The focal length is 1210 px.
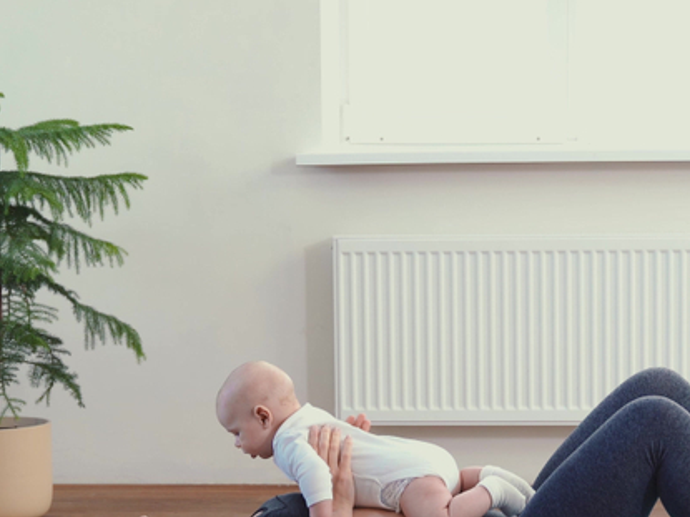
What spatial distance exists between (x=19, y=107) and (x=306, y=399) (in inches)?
46.9

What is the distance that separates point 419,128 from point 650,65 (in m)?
0.72

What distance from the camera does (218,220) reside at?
361cm

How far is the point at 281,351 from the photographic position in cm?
359

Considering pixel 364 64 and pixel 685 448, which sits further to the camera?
pixel 364 64

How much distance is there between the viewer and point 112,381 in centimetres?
365

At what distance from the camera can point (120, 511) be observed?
326 cm

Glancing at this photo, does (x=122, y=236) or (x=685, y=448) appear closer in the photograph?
(x=685, y=448)

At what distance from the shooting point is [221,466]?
11.8ft

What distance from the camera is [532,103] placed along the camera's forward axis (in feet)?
11.9

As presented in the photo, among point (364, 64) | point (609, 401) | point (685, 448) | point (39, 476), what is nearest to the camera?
point (685, 448)

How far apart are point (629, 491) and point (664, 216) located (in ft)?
6.09

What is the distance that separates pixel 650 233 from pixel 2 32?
6.44 ft

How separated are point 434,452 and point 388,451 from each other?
0.08 meters

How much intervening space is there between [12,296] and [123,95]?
2.36 ft

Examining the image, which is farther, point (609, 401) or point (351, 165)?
point (351, 165)

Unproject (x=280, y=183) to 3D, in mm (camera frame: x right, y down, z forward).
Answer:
(-184, -215, 3575)

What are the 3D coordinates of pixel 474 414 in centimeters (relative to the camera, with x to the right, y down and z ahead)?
(37, 44, 341)

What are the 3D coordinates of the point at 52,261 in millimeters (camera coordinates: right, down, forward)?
(-720, 12, 3115)

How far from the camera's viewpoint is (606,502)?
1.69 m

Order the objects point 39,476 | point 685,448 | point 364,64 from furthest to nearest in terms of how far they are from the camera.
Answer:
point 364,64, point 39,476, point 685,448

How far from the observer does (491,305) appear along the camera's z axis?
3403 mm

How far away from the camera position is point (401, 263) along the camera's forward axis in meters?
3.44
